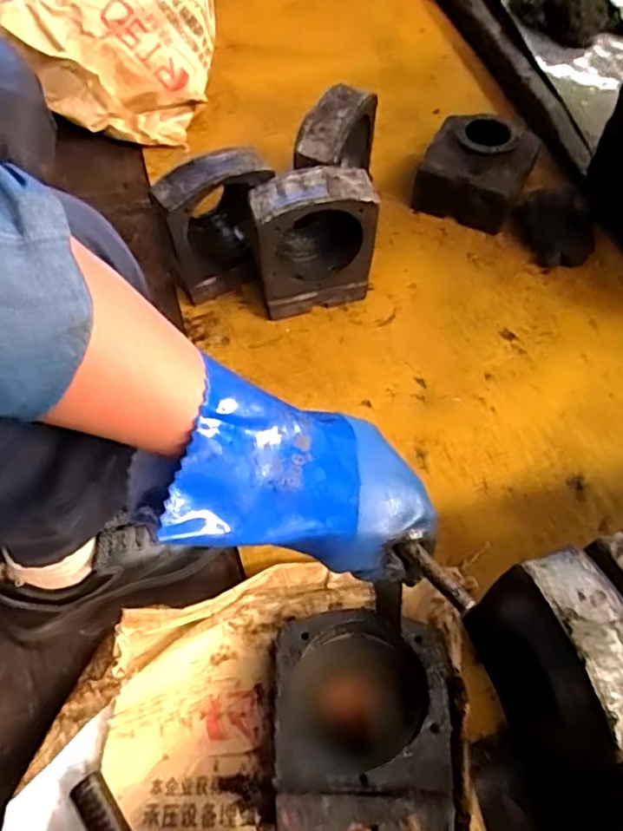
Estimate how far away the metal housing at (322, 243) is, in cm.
83.2
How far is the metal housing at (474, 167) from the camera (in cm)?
98.3
